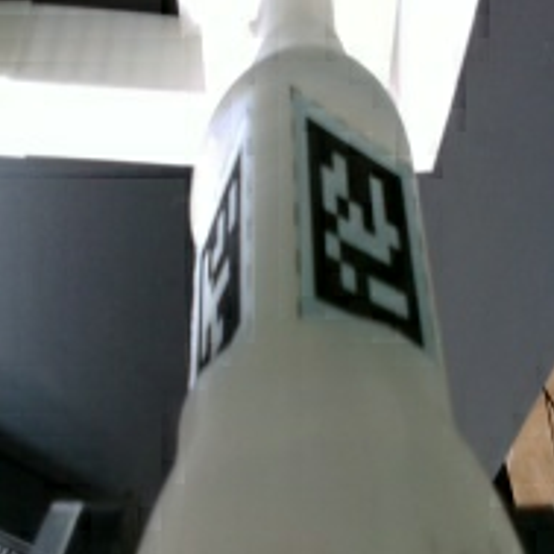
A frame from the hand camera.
Quick sanity check: point (92, 259) more than 40 centimetres out from the camera? (yes/no) -> no
Quick sanity check: point (505, 233) more than 10 centimetres out from the camera? (yes/no) -> yes
Quick sanity check: point (36, 394) more than 70 centimetres out from the camera? (yes/no) -> no
